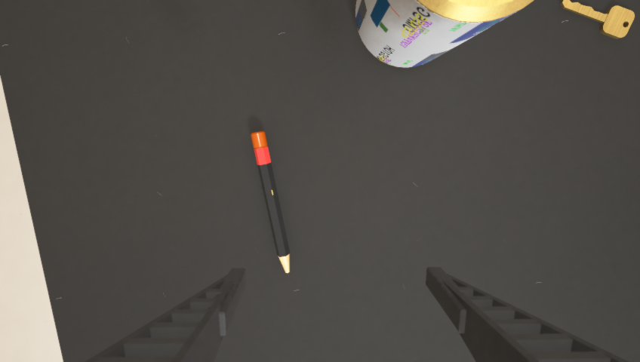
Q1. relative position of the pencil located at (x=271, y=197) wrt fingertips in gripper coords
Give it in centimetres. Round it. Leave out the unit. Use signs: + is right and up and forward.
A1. (-4, +1, +10)

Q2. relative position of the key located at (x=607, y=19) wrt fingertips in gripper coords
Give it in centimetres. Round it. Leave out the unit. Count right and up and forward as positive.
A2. (+20, +14, +10)

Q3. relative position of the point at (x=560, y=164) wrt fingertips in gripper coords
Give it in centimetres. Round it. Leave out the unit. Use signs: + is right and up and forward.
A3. (+18, +4, +10)

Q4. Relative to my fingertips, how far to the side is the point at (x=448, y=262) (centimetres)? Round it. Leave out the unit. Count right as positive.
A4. +10

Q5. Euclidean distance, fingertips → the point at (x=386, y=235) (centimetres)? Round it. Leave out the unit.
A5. 12

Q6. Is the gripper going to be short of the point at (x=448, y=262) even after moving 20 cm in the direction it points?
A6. No

